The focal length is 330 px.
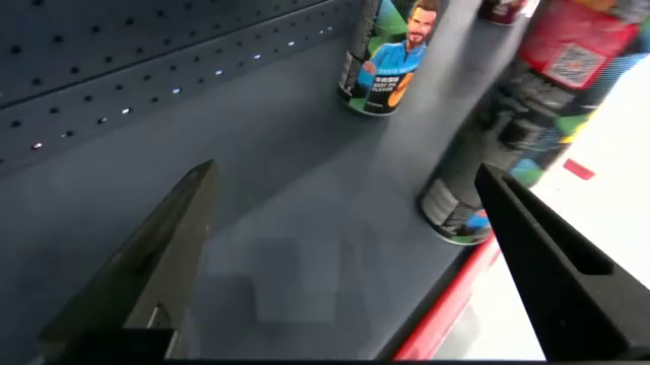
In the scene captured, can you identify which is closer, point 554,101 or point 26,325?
point 554,101

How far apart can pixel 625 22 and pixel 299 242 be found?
20.8 centimetres

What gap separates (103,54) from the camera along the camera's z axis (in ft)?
0.832

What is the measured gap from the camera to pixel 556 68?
0.156 m

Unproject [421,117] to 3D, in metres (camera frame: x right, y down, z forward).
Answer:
(0.106, -0.077, 0.350)

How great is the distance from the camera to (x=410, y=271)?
23.9 cm

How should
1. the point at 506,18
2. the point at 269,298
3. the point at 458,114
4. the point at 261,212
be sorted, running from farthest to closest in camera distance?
the point at 506,18 > the point at 458,114 > the point at 261,212 > the point at 269,298

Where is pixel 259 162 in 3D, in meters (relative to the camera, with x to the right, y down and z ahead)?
(-0.053, -0.023, 0.289)

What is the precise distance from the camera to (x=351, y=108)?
34.7 centimetres

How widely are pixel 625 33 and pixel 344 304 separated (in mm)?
197

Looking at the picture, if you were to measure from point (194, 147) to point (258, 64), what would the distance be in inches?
5.53

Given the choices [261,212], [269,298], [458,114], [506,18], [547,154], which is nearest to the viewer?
[547,154]

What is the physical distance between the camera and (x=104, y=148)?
282mm

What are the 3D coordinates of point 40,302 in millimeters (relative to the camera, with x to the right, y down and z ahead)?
(-168, 68, 201)

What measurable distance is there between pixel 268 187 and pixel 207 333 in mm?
117

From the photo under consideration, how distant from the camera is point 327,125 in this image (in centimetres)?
32.8

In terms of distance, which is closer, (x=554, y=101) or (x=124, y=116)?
(x=554, y=101)

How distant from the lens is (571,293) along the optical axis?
0.078 metres

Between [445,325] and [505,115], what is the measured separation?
0.154 metres

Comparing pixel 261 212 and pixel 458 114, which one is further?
pixel 458 114

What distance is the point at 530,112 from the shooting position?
0.172m

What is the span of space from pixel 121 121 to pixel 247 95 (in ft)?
0.387

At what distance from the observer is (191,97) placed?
335 mm
